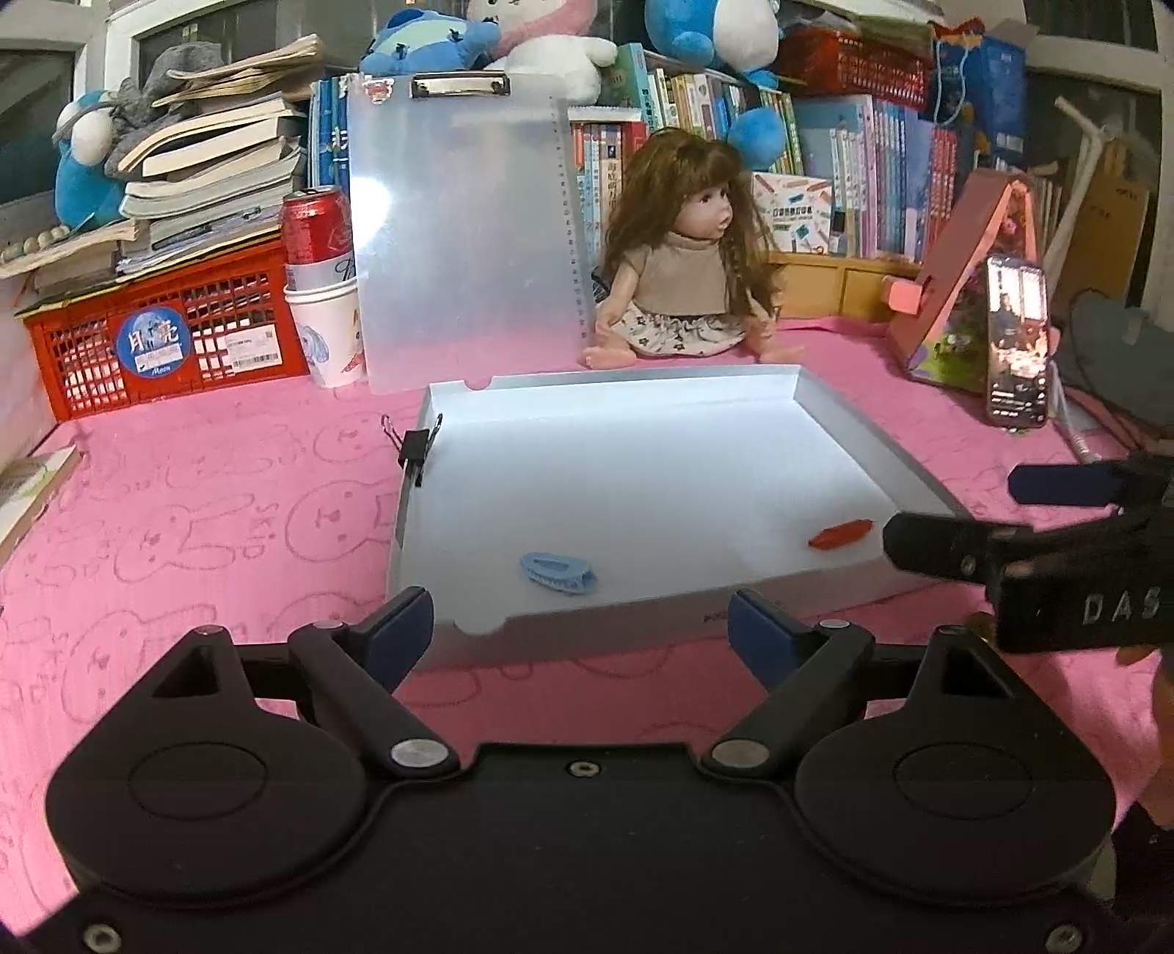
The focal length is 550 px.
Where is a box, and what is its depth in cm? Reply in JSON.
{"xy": [690, 485], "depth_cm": 33.8}
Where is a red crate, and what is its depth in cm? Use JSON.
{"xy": [230, 293], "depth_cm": 45.5}
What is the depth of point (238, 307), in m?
0.467
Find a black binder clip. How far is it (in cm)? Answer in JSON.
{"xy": [413, 448], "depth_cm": 31.2}
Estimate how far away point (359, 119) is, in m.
0.419
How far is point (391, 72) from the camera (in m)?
0.441
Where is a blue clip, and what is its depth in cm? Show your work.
Location: (564, 574)
Edges: (521, 567), (596, 580)
Span in pixels = √((596 − 521)² + (580 − 567)²) = 76 px
Actual span ≈ 3.7 cm
Distance = focal length × actual span ÷ span in pixels = 550 × 3.7 ÷ 76 = 26.8 cm
